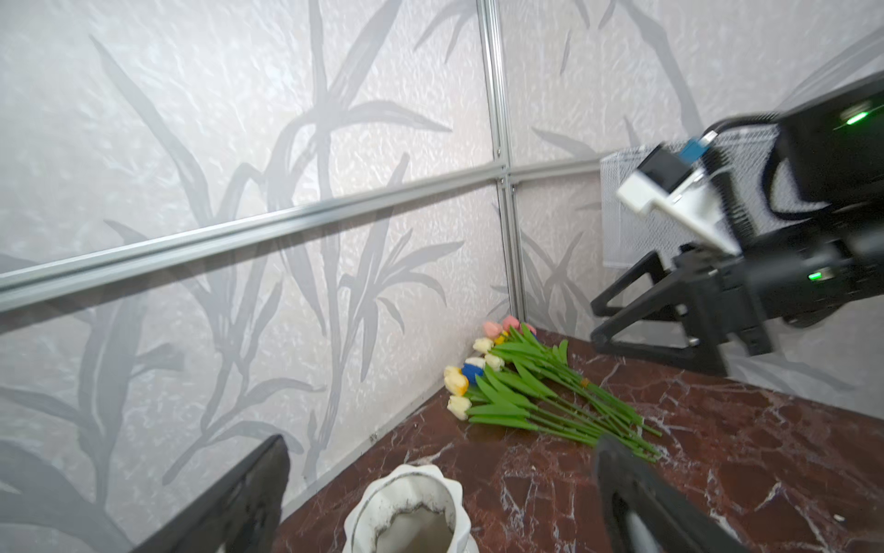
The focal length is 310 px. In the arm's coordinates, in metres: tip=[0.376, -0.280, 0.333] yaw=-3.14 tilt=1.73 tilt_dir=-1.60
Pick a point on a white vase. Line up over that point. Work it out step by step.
White vase: pixel (406, 507)
Spot straight below the gripper: below the picture
Error right in the picture ≈ -0.043 m
Error up in the picture ≈ 0.076 m
Picture right, in the arm's axes = (cos(yaw), sin(yaw)) = (cos(-3.14), sin(-3.14)) = (-1.000, -0.002)
Picture up, in the arm's axes = (-sin(yaw), cos(yaw)) = (0.002, -1.000)
Move = error right * picture right + error up * picture up = -0.043 * (-1.000, -0.002) + 0.076 * (0.002, -1.000) = (0.043, -0.076) m
Target = tip + move = (0.376, -0.280) + (0.043, -0.076) = (0.419, -0.356) m
Length of the move = sqrt(0.043^2 + (-0.076)^2) = 0.087 m
Lined up before moving (within 0.02 m)? 0.087 >= 0.02, so no
